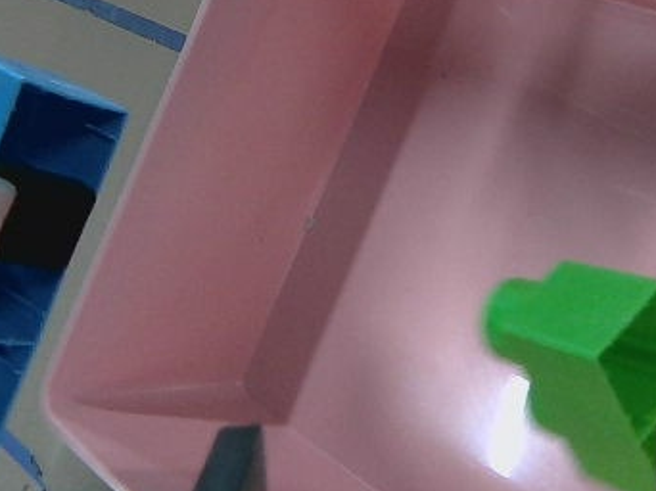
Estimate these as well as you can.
What 3D move, in the hand's own frame, puts the fingertips on the block seen at (595,334), in mm? A rough figure will do. right: 38 millimetres, then up: 3 millimetres, then forward: 62 millimetres
